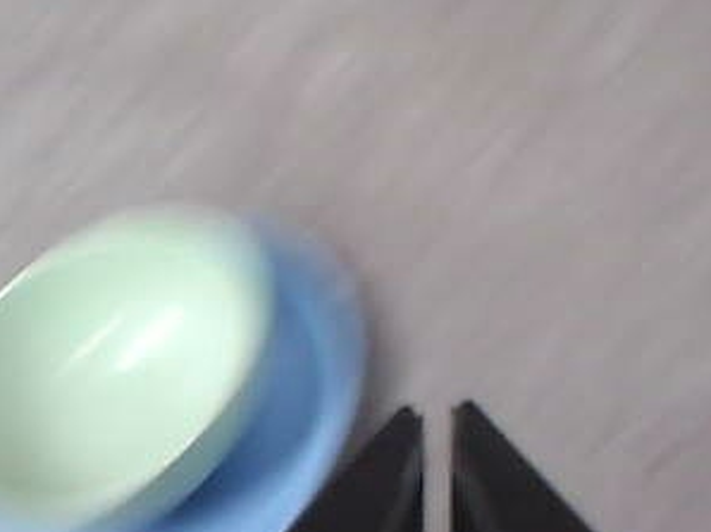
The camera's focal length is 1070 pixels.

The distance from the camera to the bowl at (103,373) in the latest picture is 49.3 centimeters.
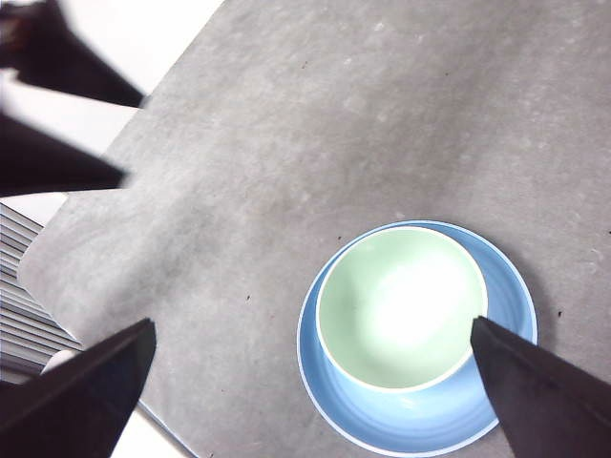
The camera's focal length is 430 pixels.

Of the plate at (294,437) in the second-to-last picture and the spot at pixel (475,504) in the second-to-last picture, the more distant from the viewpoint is the plate at (294,437) in the second-to-last picture.
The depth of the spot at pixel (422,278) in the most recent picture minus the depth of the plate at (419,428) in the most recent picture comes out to 6.5 centimeters.
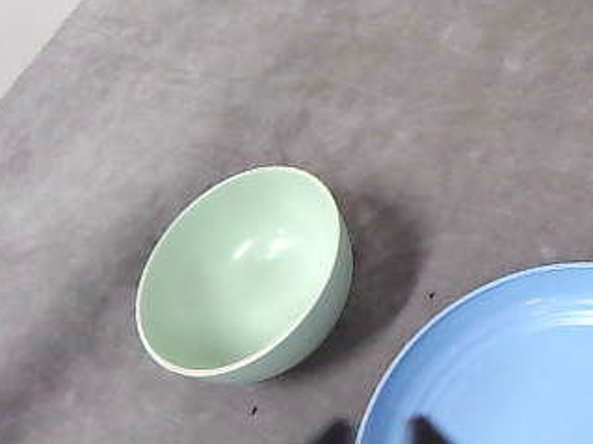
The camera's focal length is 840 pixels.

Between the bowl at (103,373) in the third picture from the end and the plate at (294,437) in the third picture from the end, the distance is 9.7 centimeters.
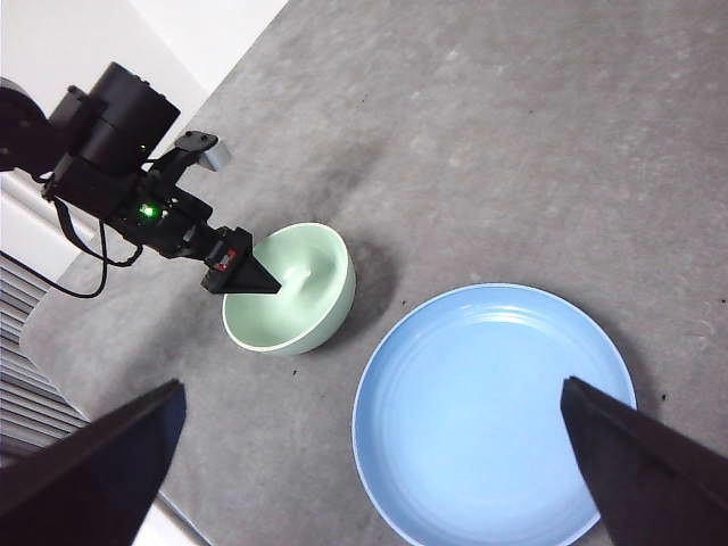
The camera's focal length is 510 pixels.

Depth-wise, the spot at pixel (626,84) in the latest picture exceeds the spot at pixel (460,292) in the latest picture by 6.9 centimeters.
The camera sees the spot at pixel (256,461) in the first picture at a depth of 45.4 centimeters.
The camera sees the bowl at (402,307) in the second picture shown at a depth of 38.8 centimeters.
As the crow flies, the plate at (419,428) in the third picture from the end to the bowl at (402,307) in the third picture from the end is 10.0 centimeters.
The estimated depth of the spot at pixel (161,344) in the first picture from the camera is 49.2 centimeters.
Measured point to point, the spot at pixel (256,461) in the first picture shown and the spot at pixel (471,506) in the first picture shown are 36.3 centimeters apart.
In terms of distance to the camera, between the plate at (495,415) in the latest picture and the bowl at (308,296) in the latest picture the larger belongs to the bowl.
